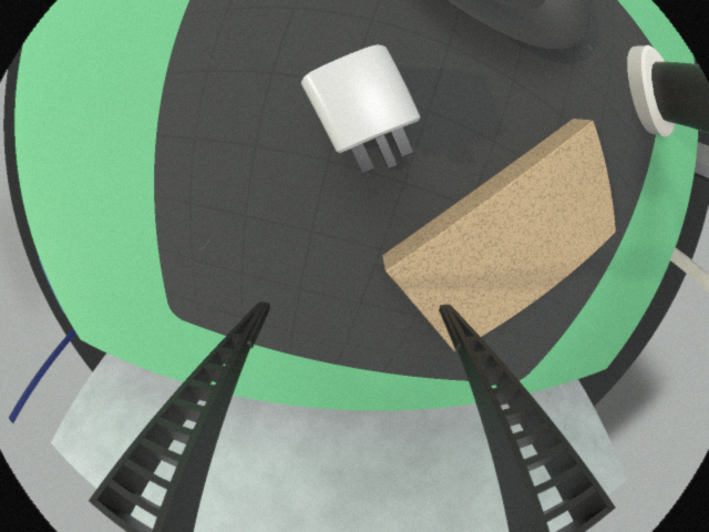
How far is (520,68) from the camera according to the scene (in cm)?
9.3

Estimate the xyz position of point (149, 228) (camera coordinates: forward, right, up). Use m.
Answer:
(0.151, -0.166, 0.030)

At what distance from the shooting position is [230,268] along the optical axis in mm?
167

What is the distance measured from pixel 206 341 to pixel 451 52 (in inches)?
11.99

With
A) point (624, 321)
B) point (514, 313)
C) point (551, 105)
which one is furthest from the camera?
point (624, 321)

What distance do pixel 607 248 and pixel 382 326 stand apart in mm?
235

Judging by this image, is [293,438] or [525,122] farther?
[293,438]

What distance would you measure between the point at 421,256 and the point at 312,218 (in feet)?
0.224

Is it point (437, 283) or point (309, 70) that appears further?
point (437, 283)

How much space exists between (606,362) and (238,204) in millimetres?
577

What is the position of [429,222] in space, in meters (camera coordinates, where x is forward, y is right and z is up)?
(0.148, 0.046, 0.027)

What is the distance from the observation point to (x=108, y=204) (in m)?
0.138

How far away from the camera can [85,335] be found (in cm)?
24.6

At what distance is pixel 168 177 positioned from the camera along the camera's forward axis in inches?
5.19

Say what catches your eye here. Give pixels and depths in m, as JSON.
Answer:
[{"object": "plug", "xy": [362, 103], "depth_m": 0.081}, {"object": "box", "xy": [511, 234], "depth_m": 0.127}]

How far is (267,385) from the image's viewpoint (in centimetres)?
24.1

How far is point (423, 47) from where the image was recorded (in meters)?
0.095

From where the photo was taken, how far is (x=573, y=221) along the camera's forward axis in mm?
119
